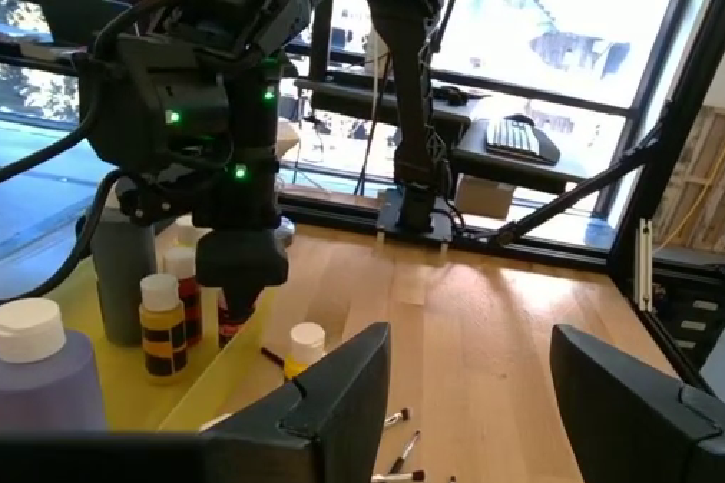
<question>Distance and direction, both horizontal and vertical, from the gripper's aim to the yellow tray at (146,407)? Use a full sentence.</question>
<answer>To center the yellow tray on the tool axis, the gripper moves 0.249 metres to the left and 0.193 metres down.</answer>
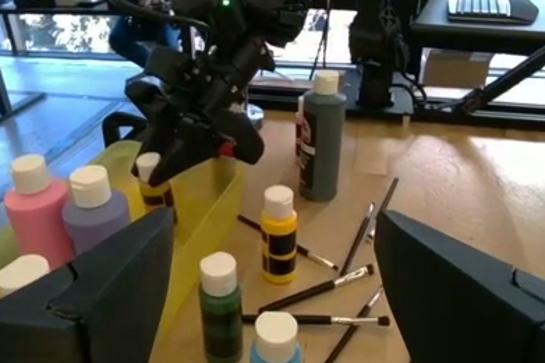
<question>Distance and direction, both horizontal and vertical, from the gripper's aim to the small paint bottle at (219,289)? Use a full sentence.</question>
<answer>To center the small paint bottle at (219,289) on the tool axis, the gripper moves 0.020 metres to the left and 0.157 metres down.</answer>
